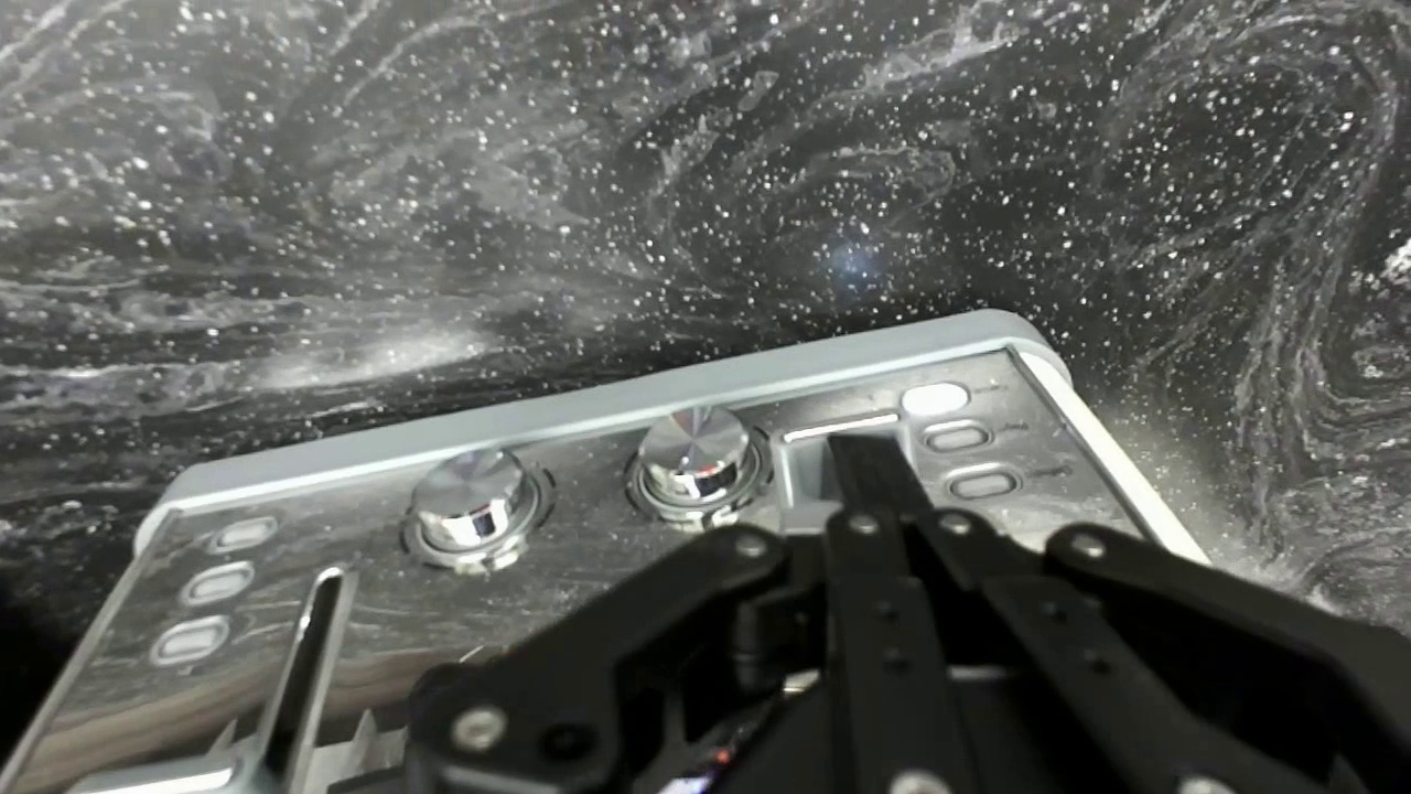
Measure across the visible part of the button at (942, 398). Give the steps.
True span ≈ 1.9 cm
Edges: (901, 405), (968, 394)
Span in pixels = √((968 - 901)² + (405 - 394)²) = 68 px
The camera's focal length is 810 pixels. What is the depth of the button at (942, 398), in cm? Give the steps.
Distance from the camera = focal length · true span / span in pixels = 810 · 1.9 / 68 = 22.6 cm
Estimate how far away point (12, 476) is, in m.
0.243
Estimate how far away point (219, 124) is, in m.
0.197
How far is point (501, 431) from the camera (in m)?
0.224
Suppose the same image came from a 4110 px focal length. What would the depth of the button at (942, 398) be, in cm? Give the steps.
Distance from the camera = focal length · true span / span in pixels = 4110 · 1.9 / 68 = 114.8 cm
